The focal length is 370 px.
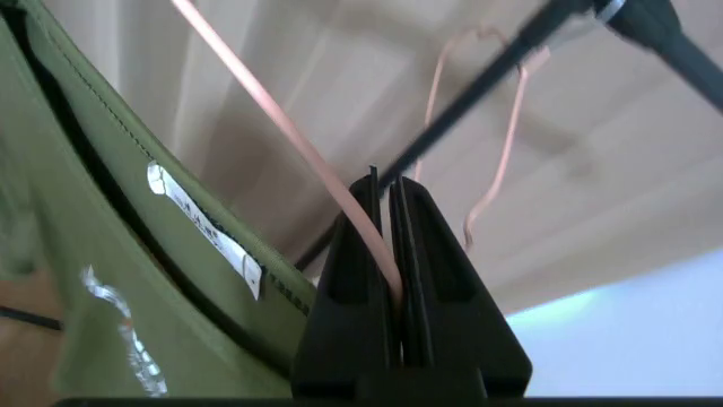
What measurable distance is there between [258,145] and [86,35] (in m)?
0.33

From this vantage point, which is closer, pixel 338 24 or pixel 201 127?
pixel 338 24

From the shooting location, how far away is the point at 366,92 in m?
0.64

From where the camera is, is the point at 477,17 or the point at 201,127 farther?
the point at 201,127

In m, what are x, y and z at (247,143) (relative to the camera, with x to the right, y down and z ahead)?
(-0.231, -0.128, 0.772)

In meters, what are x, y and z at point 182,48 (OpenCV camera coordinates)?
(-0.288, -0.256, 0.598)

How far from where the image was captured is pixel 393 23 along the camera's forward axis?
1.744ft

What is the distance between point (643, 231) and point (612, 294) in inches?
6.45

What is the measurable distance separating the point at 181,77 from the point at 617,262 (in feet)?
3.07

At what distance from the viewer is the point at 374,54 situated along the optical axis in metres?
0.58

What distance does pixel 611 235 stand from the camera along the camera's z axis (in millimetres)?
743

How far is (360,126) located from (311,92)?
0.11 metres

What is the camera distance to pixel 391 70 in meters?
0.60

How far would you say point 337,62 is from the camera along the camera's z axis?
1.959ft

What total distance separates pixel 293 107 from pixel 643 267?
0.77 m

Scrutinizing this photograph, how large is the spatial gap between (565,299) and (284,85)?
79.4cm

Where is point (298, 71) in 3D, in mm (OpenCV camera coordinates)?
(-99, -223, 617)

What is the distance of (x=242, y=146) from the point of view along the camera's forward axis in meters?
0.78

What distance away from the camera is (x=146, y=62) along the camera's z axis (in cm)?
62.6

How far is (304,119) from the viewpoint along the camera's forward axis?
2.308ft

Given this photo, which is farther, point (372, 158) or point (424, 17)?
point (372, 158)
